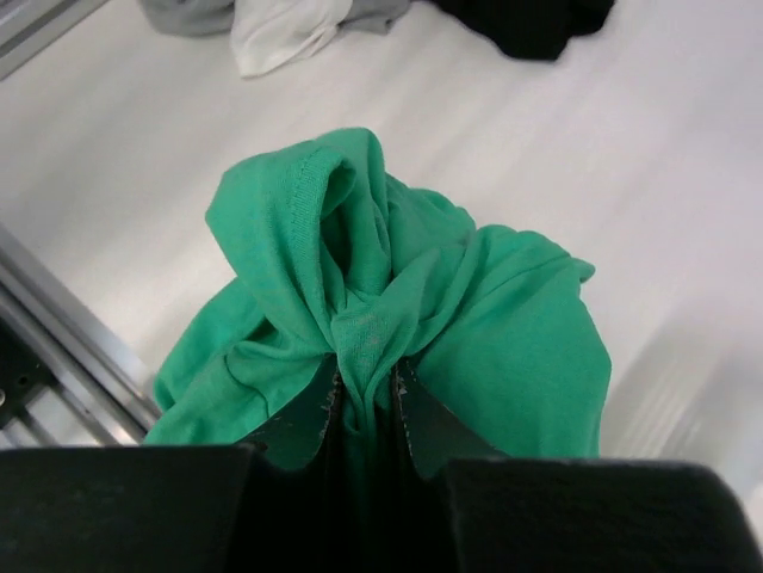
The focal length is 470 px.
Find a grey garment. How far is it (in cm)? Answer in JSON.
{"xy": [171, 17], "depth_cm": 44.8}
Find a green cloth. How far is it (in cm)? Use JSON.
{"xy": [361, 267], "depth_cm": 13.5}
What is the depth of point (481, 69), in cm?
44.2
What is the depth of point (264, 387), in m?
0.14
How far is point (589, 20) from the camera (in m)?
0.44
